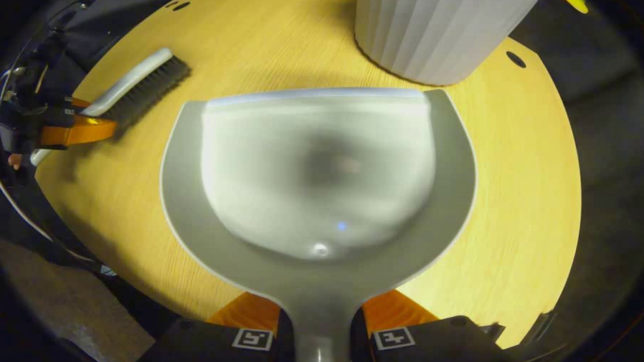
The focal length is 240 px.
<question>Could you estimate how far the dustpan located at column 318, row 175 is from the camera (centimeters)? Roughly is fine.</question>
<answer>About 17 centimeters from the camera.</answer>
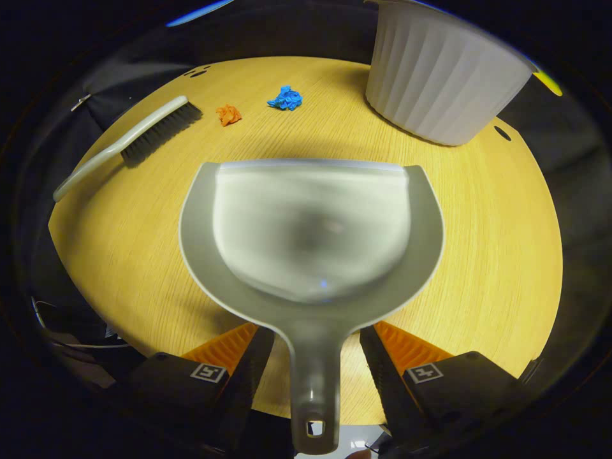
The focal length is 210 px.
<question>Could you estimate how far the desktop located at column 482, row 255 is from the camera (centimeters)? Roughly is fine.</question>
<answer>About 16 centimeters from the camera.</answer>
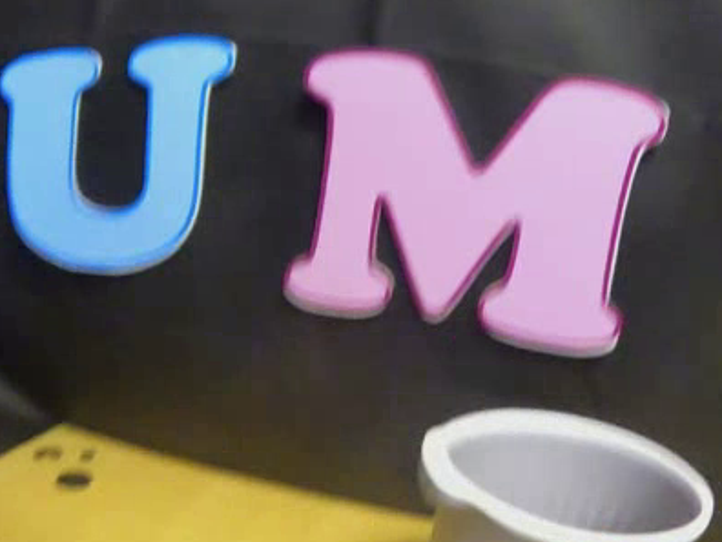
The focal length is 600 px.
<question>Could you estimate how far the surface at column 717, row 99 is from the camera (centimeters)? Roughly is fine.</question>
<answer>About 47 centimeters from the camera.</answer>
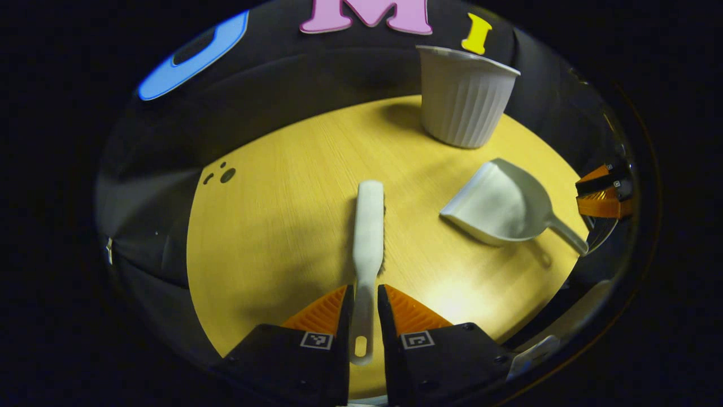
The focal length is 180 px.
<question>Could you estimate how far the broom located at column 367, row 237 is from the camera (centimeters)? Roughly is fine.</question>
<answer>About 15 centimeters from the camera.</answer>
